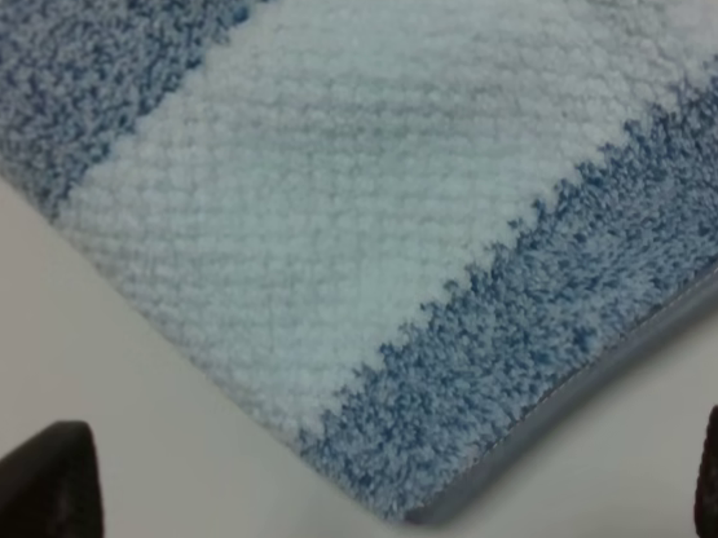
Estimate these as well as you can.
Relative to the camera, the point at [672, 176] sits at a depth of 0.21 m.
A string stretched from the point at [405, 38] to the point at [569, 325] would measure 0.09 m.
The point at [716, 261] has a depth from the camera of 0.21 m.
